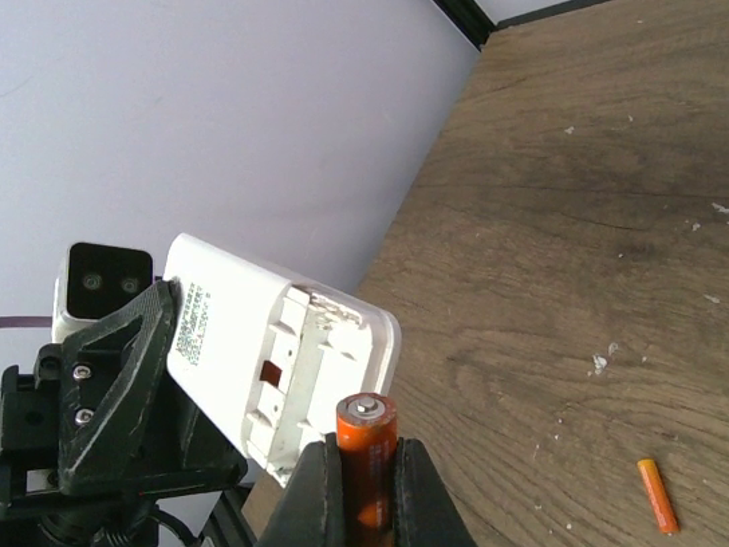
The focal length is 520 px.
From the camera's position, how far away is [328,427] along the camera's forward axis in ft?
0.439

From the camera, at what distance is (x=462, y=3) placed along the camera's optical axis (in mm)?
729

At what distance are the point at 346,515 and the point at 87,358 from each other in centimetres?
17.6

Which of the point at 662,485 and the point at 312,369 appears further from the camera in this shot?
the point at 662,485

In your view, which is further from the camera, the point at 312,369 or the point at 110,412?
the point at 110,412

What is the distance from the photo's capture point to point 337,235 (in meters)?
0.714

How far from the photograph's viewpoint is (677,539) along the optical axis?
11.54 inches

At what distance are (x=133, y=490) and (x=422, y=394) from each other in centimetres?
32.4

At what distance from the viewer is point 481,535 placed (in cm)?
38.8

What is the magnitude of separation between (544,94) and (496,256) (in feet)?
0.649

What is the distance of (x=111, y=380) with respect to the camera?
22.0 cm

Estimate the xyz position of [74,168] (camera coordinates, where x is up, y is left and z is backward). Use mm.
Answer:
(108, 298, -546)

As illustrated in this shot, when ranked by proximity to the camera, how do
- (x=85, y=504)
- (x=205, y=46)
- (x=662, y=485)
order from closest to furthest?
1. (x=85, y=504)
2. (x=662, y=485)
3. (x=205, y=46)

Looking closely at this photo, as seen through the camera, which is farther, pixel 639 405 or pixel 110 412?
pixel 639 405

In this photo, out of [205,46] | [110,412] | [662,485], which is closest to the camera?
[110,412]

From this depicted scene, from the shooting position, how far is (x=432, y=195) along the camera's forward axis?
637mm

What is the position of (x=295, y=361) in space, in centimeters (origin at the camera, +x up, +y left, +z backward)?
(-2.3, 1.8, -13.9)

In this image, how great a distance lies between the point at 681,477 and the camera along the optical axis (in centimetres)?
30.6

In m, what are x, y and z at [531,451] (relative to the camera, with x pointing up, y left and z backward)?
(-0.135, -0.127, -0.388)

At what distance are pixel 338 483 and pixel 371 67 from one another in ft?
2.261

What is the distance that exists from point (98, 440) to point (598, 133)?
46.9 centimetres

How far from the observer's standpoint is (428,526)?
0.062 m

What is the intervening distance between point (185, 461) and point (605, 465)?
0.895 feet
